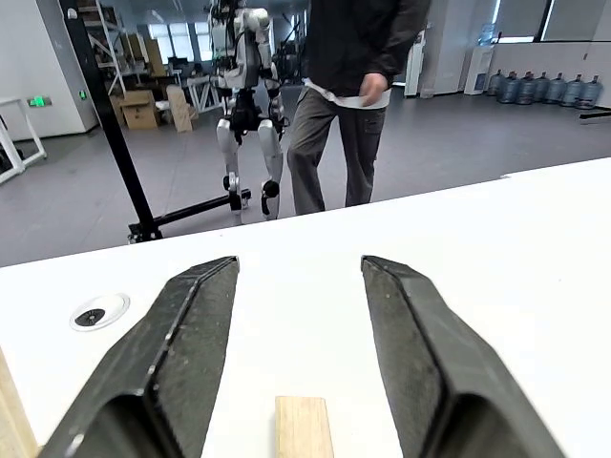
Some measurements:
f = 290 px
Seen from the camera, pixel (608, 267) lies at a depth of 30.5 centimetres.
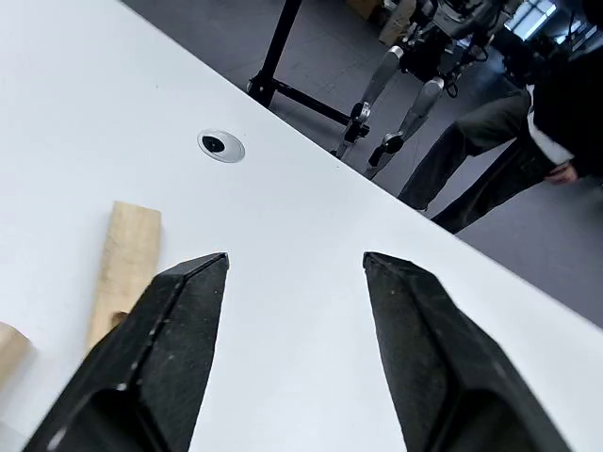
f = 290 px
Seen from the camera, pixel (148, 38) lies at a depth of 42.1 centimetres.
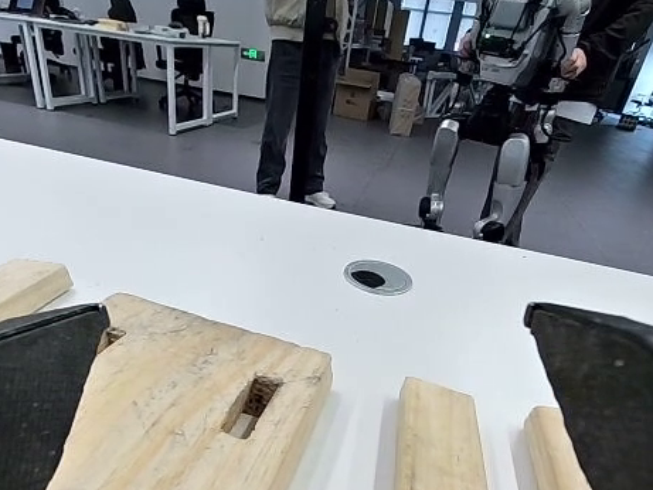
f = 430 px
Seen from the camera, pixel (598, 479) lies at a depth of 6.7 centimetres.
